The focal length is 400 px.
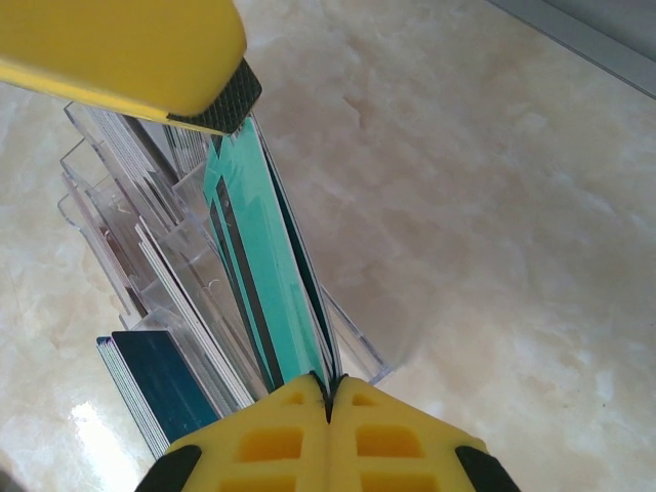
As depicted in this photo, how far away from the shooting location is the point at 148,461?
218 millimetres

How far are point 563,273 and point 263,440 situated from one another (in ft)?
0.629

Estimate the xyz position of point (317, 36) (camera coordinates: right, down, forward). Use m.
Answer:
(-0.008, -0.150, 0.280)

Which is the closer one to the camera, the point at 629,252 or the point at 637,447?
the point at 637,447

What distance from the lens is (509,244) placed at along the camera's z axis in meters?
0.216

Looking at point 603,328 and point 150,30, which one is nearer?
point 150,30

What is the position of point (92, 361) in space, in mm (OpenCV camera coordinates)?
(-142, 67, 241)

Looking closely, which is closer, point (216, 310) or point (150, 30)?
point (150, 30)

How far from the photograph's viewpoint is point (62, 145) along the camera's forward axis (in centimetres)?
29.6

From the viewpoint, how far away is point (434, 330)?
211 mm

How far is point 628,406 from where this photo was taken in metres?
0.185

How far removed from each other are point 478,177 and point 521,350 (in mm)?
97

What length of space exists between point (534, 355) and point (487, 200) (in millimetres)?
85

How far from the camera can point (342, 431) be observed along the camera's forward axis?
0.221 ft

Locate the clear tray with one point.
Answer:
(107, 195)

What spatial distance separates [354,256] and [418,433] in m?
0.165

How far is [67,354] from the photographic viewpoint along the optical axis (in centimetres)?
24.6

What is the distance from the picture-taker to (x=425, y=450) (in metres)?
0.062
